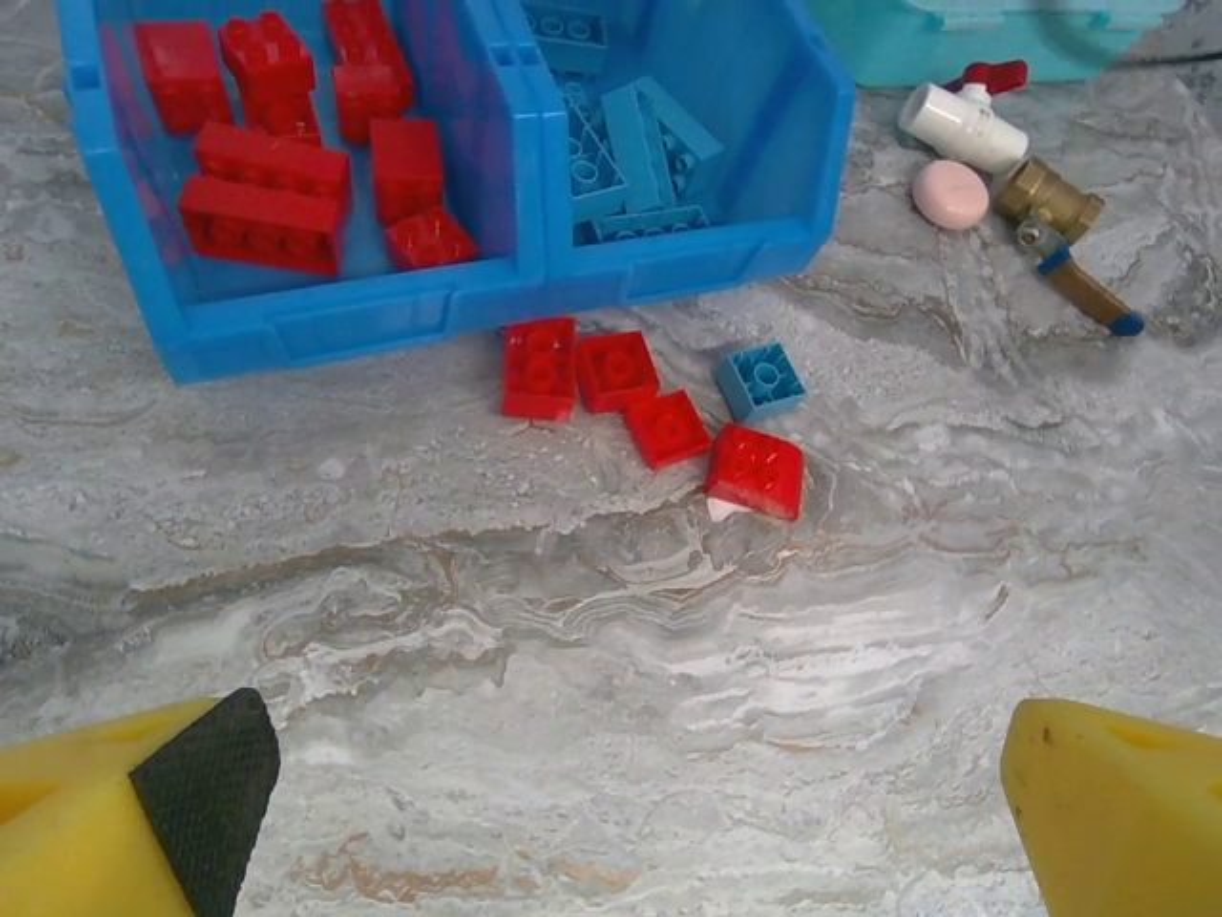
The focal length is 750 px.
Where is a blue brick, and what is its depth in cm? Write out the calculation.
Pixel: (760, 386)
Opposite edges: (726, 399), (792, 368)
Apparent size = √((792 − 726)² + (399 − 368)²) = 73 px
True size ≈ 3.8 cm
Depth = focal length × true size ÷ apparent size = 750 × 3.8 ÷ 73 = 39.0 cm
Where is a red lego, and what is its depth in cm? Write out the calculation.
Pixel: (757, 469)
Opposite edges: (713, 457), (802, 484)
Apparent size = √((802 − 713)² + (484 − 457)²) = 93 px
True size ≈ 4.6 cm
Depth = focal length × true size ÷ apparent size = 750 × 4.6 ÷ 93 = 37.1 cm
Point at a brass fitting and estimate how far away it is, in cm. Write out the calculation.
Pixel: (1037, 191)
Opposite edges: (1007, 178), (1090, 230)
Apparent size = √((1090 − 1007)² + (230 − 178)²) = 98 px
True size ≈ 6.1 cm
Depth = focal length × true size ÷ apparent size = 750 × 6.1 ÷ 98 = 46.7 cm
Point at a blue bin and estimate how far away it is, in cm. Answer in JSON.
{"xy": [749, 65], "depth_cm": 38.7}
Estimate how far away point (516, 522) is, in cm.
33.2
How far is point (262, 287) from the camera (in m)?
0.35
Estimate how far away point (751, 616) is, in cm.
34.0
